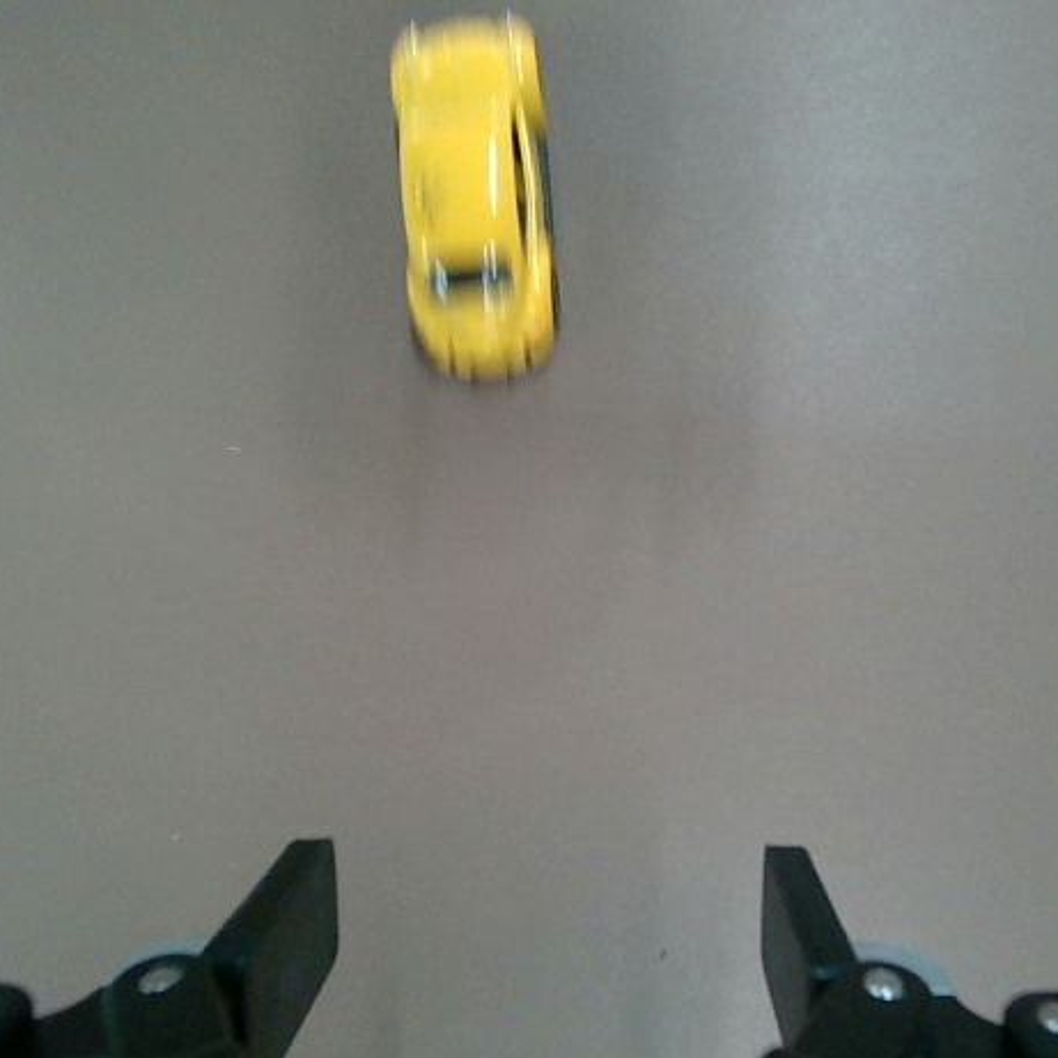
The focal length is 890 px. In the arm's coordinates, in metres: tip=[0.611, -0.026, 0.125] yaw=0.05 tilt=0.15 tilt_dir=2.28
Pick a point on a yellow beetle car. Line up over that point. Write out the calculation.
Yellow beetle car: pixel (462, 74)
Spot straight below the gripper: (611, 742)
Error right in the picture: about -0.033 m
Error up in the picture: about 0.188 m
Picture right, in the arm's axes = (cos(yaw), sin(yaw)) = (cos(0.05), sin(0.05)) = (0.999, 0.050)
Picture up, in the arm's axes = (-sin(yaw), cos(yaw)) = (-0.050, 0.999)
Move = error right * picture right + error up * picture up = -0.033 * (0.999, 0.050) + 0.188 * (-0.050, 0.999) = (-0.042, 0.186) m
Goal = tip + move = (0.611, -0.026) + (-0.042, 0.186) = (0.569, 0.160) m
Length of the move = sqrt((-0.042)^2 + 0.186^2) = 0.191 m
Lined up before moving (within 0.02 m)? 0.191 >= 0.02, so no
